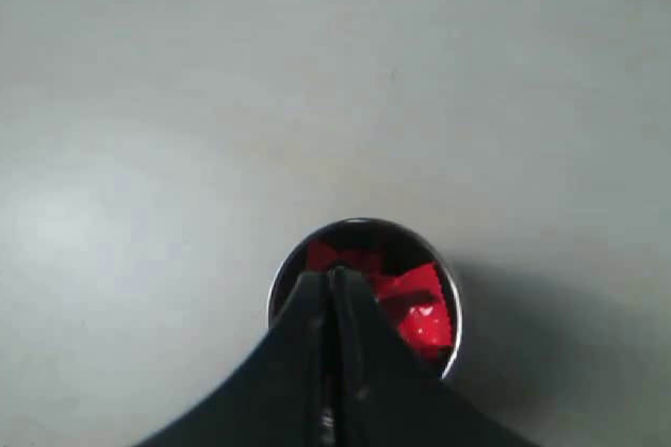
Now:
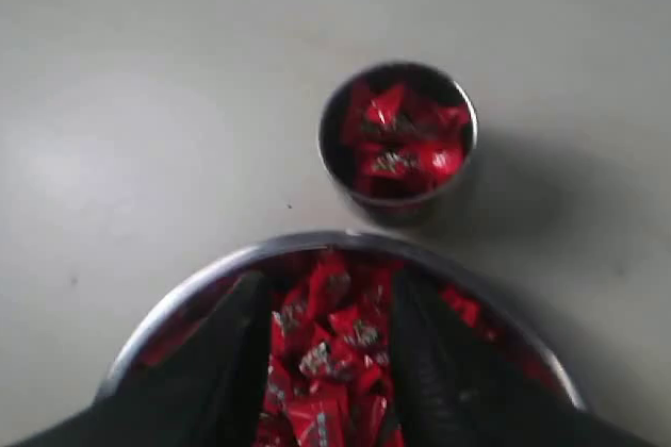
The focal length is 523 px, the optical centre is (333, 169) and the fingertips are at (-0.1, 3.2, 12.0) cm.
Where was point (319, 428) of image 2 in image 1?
out of view
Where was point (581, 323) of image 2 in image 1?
out of view
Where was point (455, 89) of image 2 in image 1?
[424, 249]
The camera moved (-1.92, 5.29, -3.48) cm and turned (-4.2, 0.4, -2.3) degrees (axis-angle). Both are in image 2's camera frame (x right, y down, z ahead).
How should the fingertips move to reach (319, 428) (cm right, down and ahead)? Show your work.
Same point in image 1: out of view, so can't triangulate
Depth by eye ~ 23.8 cm
Right of the camera = (x - centre x) * depth / focal length = (319 - 333) * 23.8 / 523 = -0.6 cm
Down from the camera = (y - centre y) * depth / focal length = (428 - 169) * 23.8 / 523 = 11.8 cm
From the fingertips = (right, down, depth) - fingertips = (-0.6, 11.8, 23.8) - (-0.1, 3.2, 12.0) = (-0.5, 8.6, 11.8) cm
Would the fingertips close on that exact spot? no
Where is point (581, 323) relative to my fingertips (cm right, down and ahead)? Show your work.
Same point in image 1: out of view, so can't triangulate
Depth by eye ~ 25.0 cm
Right of the camera ~ 11.7 cm
Down from the camera ~ 7.2 cm
From the fingertips = (right, down, depth) - fingertips = (11.7, 7.2, 25.0) - (-0.1, 3.2, 12.0) = (11.8, 4.0, 13.0) cm
Would the fingertips close on that exact spot? no
